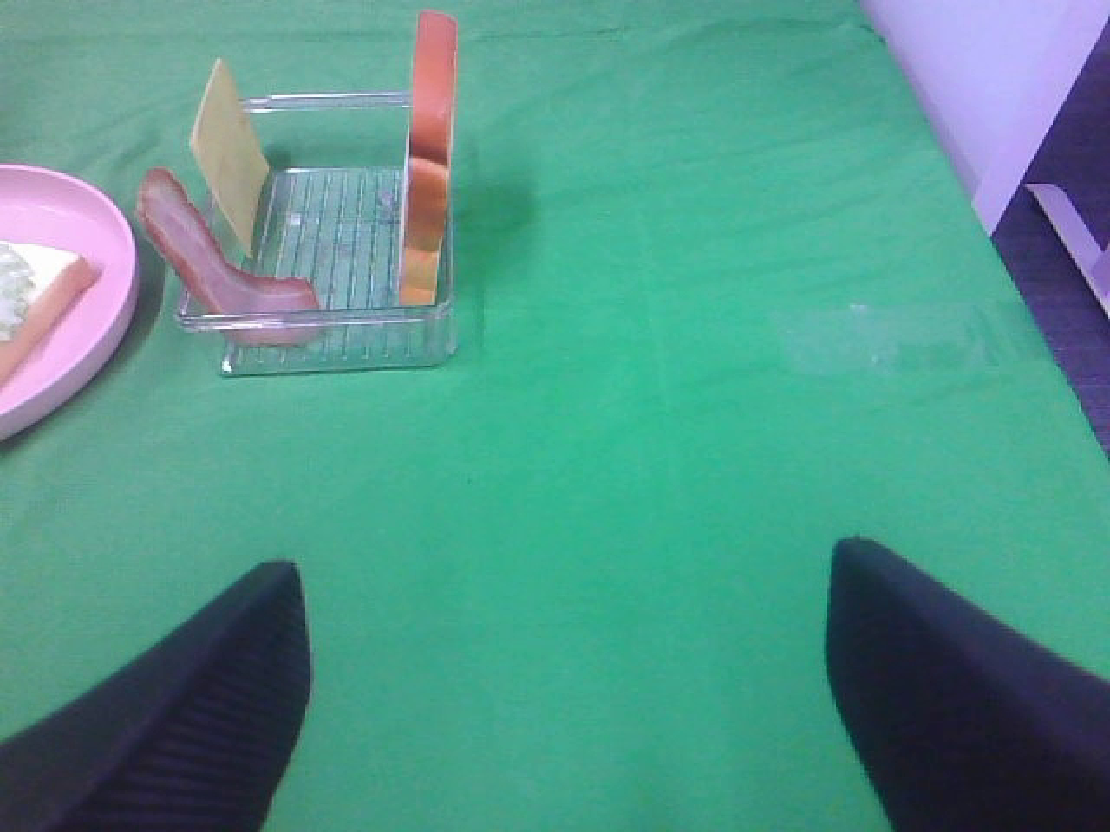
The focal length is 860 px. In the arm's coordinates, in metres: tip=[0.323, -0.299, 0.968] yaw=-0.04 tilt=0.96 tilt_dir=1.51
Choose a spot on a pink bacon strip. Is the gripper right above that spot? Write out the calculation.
Pink bacon strip: pixel (226, 290)
Going straight down, the gripper lands: below the image
Gap right in the image ≈ -0.154 m
Gap up in the image ≈ 0.250 m
Image right, in the arm's axes = (cos(yaw), sin(yaw)) = (cos(-0.04), sin(-0.04)) = (0.999, -0.040)
Image up, in the arm's axes = (-sin(yaw), cos(yaw)) = (0.040, 0.999)
Move = gap right · image right + gap up · image up = -0.154 · (0.999, -0.040) + 0.250 · (0.040, 0.999) = (-0.144, 0.256) m
New position = tip + move = (0.323, -0.299) + (-0.144, 0.256) = (0.179, -0.043) m
Length of the move = √((-0.144)² + 0.256²) = 0.294 m
Lined up (within 0.02 m)? 0.294 ≥ 0.02, so no
